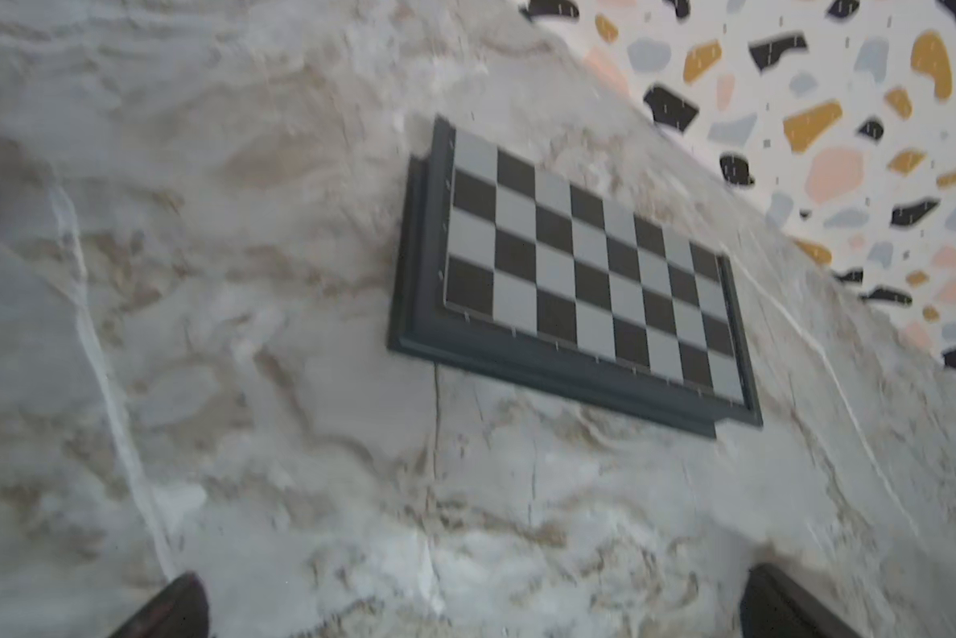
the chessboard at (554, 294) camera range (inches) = 11.7
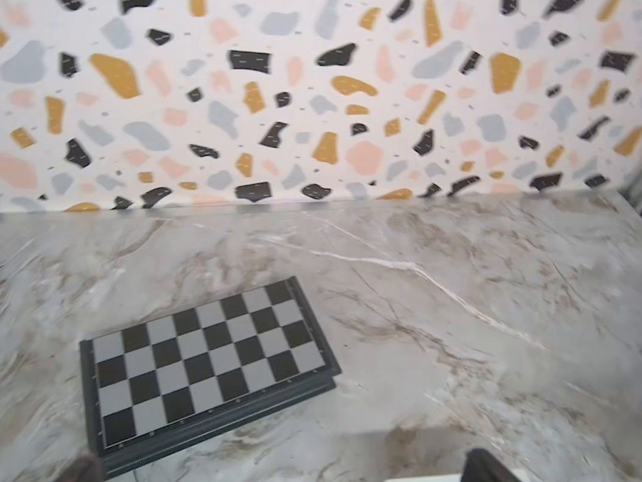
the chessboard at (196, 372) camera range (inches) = 16.1
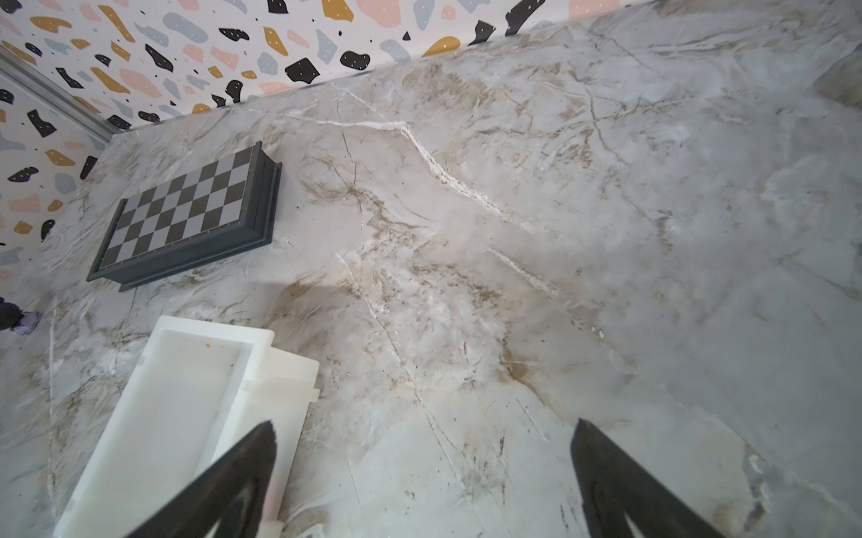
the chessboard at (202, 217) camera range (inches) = 14.1
